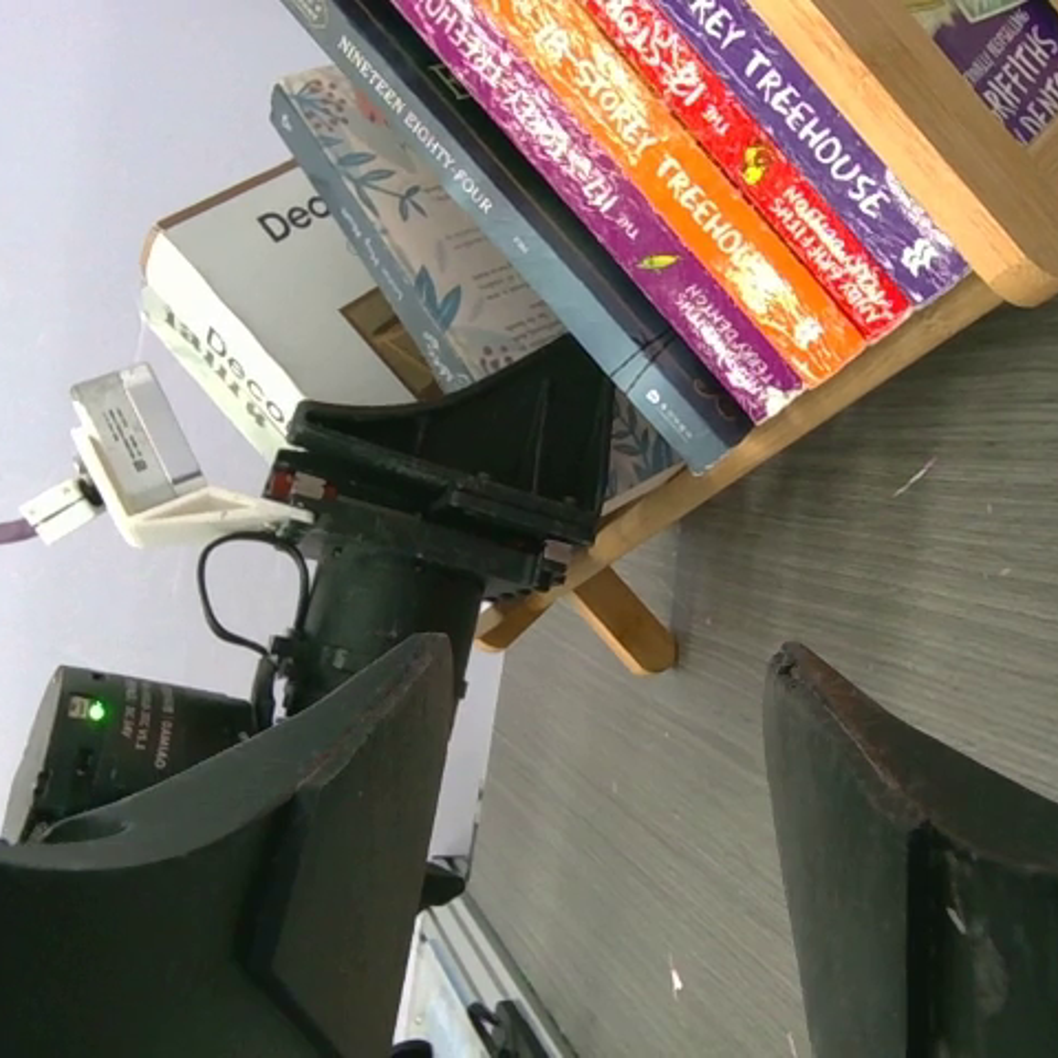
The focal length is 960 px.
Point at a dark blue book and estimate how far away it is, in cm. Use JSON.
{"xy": [512, 186], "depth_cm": 28.3}
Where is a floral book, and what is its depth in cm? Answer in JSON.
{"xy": [472, 314], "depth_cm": 34.8}
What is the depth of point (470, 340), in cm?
34.6
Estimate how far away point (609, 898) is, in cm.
57.5
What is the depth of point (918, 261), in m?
0.223
